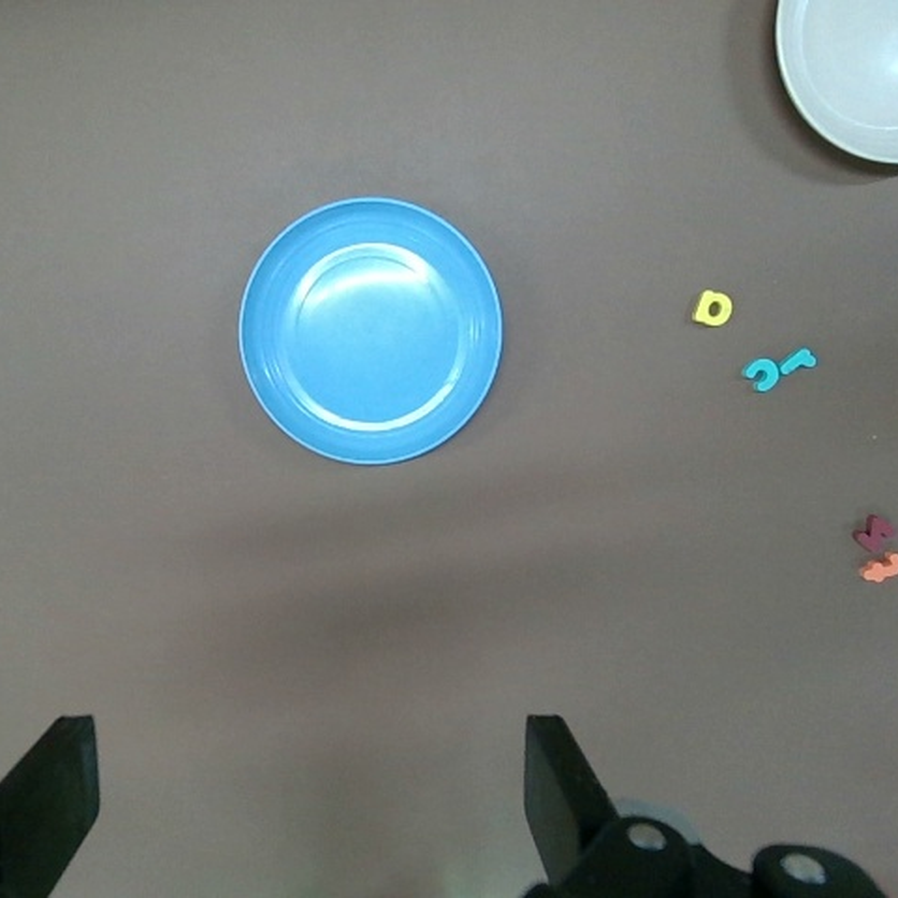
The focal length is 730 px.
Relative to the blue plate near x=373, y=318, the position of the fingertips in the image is lower.
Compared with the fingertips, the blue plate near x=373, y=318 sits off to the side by 0.02 m right.
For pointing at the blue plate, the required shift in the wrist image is up.
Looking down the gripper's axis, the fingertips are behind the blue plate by 0.41 m.
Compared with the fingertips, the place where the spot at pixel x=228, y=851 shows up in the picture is lower.
